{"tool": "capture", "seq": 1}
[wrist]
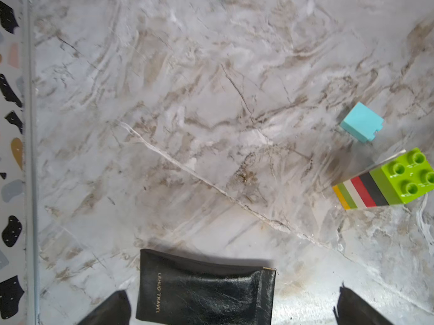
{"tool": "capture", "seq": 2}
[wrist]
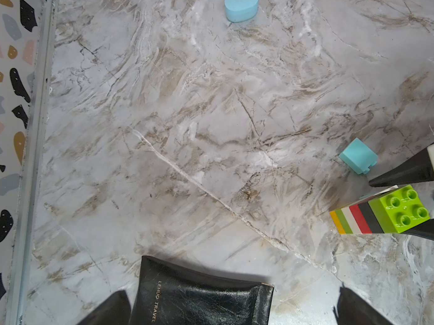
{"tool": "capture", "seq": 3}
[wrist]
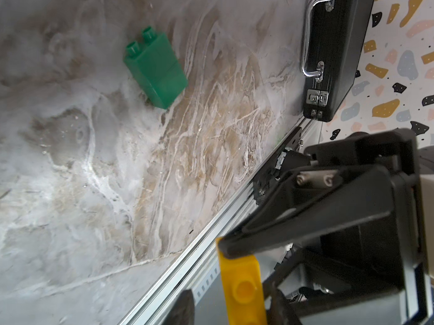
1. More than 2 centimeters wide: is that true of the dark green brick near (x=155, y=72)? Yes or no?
Yes.
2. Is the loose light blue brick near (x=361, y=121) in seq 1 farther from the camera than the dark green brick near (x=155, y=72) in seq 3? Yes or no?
Yes.
